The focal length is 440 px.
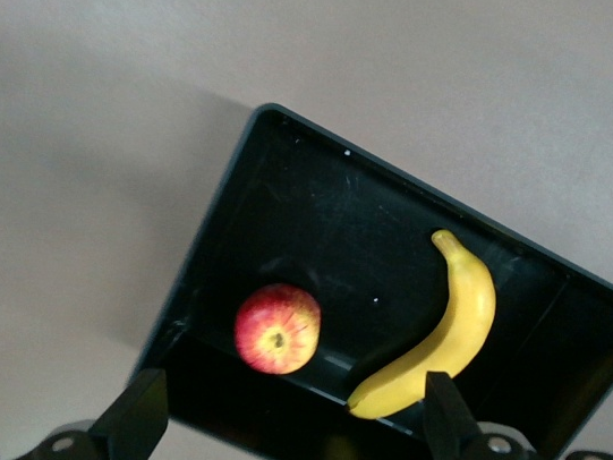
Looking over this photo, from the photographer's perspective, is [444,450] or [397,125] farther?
[397,125]

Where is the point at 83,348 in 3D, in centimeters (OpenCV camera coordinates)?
(-21.7, 11.5, 43.3)

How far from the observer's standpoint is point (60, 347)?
0.434m

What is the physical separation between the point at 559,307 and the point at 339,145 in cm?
26.1

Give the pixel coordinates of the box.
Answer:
(214, 256)

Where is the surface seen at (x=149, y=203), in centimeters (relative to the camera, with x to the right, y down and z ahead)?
(-14.0, -2.4, 39.5)

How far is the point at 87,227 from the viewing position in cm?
40.3

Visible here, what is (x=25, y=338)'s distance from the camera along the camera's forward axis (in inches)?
17.02

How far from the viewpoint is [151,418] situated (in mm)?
140

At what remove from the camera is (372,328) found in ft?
1.359

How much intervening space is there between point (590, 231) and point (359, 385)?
255mm

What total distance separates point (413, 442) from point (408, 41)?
0.375 meters

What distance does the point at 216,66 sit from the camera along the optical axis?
14.35 inches

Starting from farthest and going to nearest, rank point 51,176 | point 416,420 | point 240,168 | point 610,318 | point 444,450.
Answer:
point 416,420
point 51,176
point 610,318
point 240,168
point 444,450

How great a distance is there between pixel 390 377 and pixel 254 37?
0.314 m

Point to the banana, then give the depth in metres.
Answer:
(456, 320), 0.369 metres

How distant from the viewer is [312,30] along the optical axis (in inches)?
13.96

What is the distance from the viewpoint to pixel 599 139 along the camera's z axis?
0.366m

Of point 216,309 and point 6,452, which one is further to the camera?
point 6,452

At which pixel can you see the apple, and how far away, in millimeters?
(277, 330), 348 millimeters
